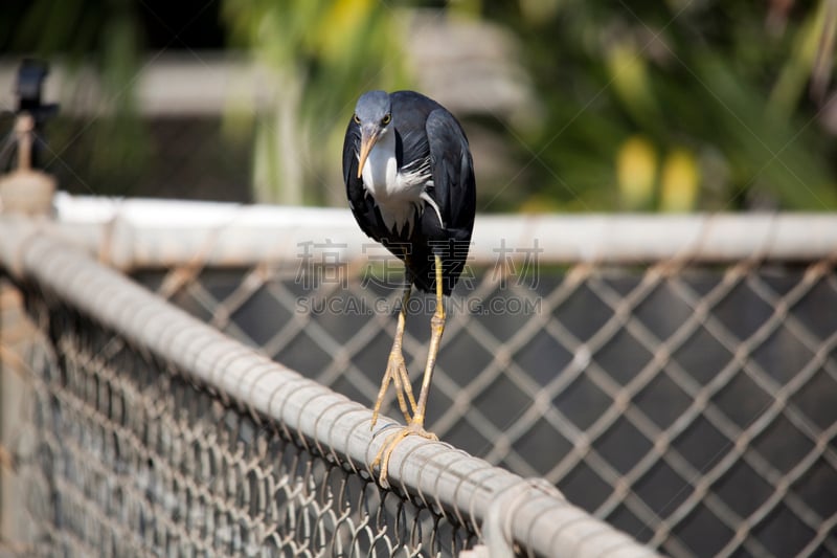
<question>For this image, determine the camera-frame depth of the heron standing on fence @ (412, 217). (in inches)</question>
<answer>64.8</answer>
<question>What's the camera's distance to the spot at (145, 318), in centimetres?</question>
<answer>153.8</answer>
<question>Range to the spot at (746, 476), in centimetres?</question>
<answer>210.9</answer>
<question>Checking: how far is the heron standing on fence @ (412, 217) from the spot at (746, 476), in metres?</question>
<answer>0.729</answer>
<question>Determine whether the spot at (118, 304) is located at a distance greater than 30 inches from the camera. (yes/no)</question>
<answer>yes</answer>
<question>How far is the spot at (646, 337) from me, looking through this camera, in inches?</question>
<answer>82.1</answer>
